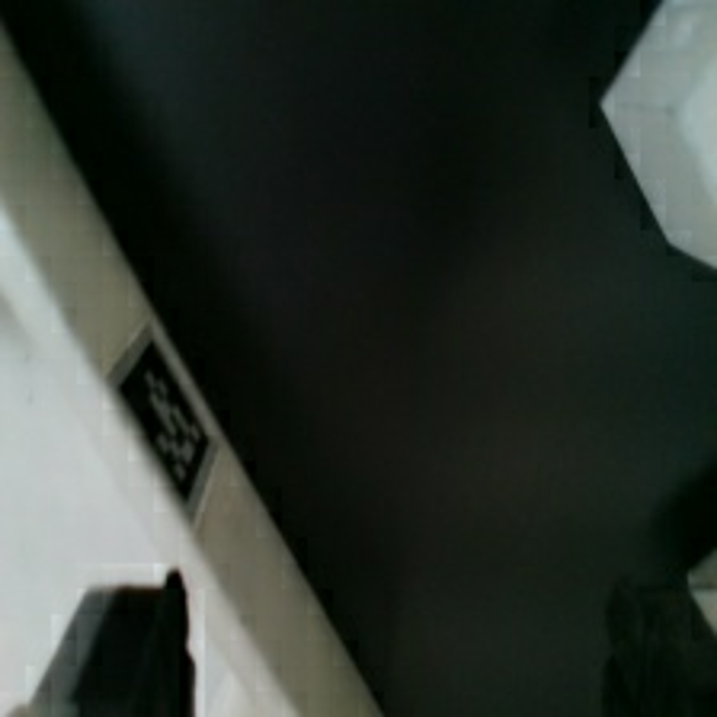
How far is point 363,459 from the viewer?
138mm

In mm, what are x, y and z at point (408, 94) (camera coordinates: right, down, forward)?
(11, -35, 123)

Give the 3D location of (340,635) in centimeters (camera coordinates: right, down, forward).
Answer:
(-0.7, 4.6, 14.6)

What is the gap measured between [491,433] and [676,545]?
60 mm

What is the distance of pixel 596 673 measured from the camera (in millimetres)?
154

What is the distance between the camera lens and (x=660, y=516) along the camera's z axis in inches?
5.77

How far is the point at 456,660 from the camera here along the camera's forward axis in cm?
15.0

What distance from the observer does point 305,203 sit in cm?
12.6

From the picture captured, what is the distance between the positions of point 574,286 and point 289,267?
0.075m

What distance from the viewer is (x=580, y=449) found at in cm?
14.2

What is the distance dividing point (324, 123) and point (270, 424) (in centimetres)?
4.6

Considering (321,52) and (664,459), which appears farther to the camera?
(664,459)

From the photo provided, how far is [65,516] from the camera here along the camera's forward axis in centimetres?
13.3

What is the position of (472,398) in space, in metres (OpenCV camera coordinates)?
(0.029, 0.007, 0.137)

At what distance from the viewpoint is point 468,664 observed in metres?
0.151

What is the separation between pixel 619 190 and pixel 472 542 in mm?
66

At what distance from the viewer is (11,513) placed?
0.132m

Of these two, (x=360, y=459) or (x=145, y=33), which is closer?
(x=145, y=33)

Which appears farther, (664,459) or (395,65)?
(664,459)

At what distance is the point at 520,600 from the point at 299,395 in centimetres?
7.3

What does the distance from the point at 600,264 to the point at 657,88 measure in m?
0.031
